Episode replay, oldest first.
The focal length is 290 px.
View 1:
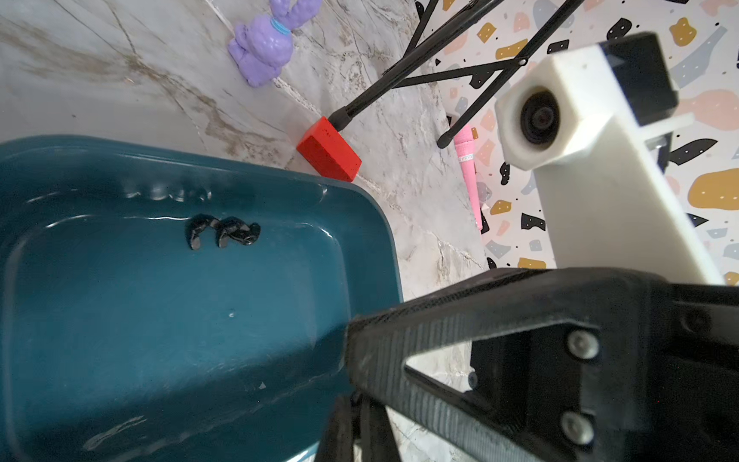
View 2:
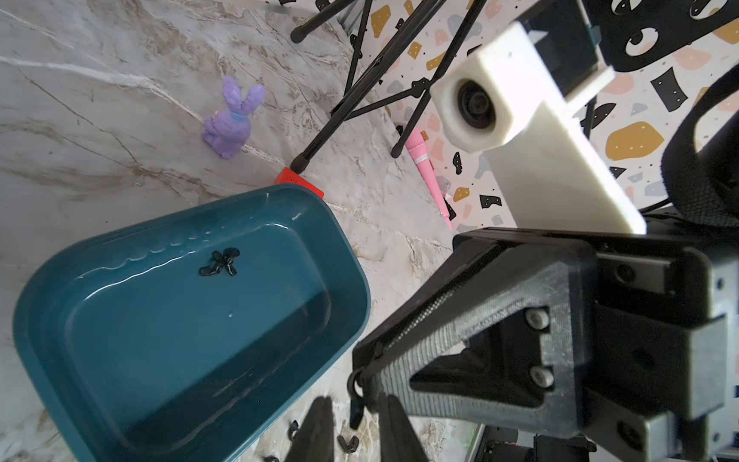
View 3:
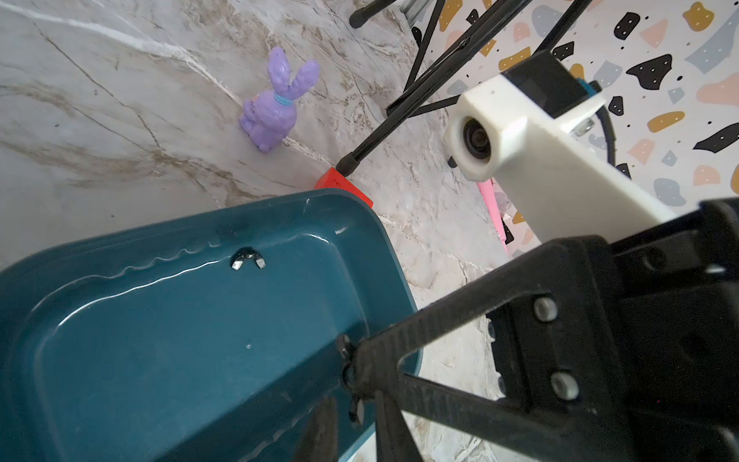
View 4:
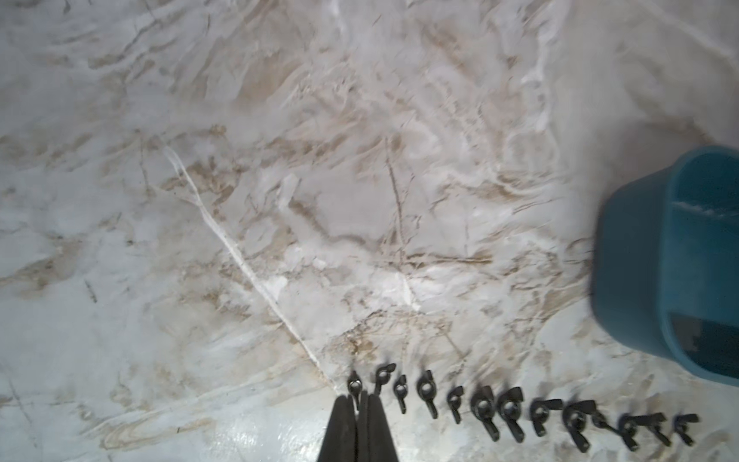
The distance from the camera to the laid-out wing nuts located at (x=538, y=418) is 247mm.
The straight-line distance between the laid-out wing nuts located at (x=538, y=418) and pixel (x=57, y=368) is 376mm.
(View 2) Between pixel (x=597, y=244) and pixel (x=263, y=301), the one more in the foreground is pixel (x=597, y=244).
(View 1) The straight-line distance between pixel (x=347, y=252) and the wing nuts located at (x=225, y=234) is 106mm.
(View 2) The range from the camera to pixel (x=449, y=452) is 391mm.
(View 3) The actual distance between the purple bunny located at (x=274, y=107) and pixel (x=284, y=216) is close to 82mm.
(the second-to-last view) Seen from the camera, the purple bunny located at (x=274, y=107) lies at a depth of 232mm.
